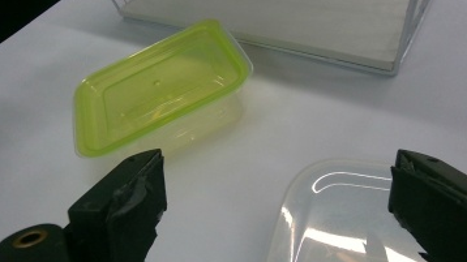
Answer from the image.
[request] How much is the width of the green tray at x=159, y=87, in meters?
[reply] 0.102 meters.
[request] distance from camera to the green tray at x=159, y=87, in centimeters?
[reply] 29.7 centimeters.
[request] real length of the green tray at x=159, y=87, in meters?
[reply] 0.158 meters.
